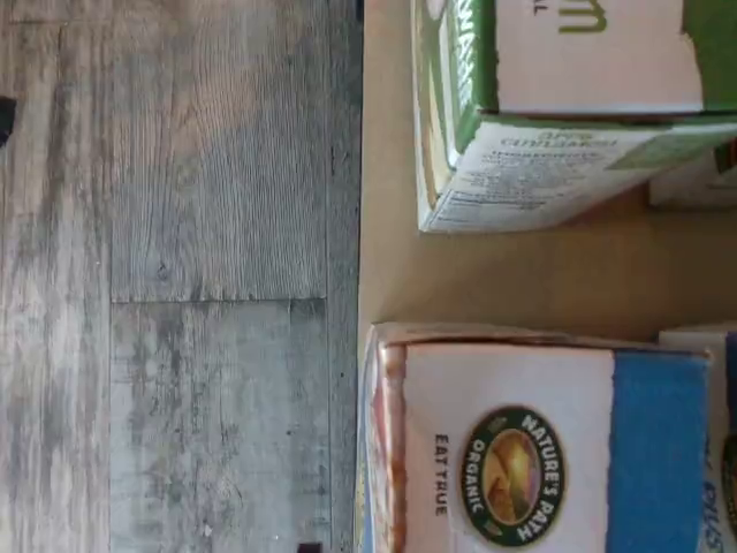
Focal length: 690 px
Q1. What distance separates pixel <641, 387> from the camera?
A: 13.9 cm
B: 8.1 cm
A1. A

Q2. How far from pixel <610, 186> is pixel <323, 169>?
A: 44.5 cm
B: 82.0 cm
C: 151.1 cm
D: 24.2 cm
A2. D

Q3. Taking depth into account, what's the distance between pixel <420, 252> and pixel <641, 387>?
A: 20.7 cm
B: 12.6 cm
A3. A

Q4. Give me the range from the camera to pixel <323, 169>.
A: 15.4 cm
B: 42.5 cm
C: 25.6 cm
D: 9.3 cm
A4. B

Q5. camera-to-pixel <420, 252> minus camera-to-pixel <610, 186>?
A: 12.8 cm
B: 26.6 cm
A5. A

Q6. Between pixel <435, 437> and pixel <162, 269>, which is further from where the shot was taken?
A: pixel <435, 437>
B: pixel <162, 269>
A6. B

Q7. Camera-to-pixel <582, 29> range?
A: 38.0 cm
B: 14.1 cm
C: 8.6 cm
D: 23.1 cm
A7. B

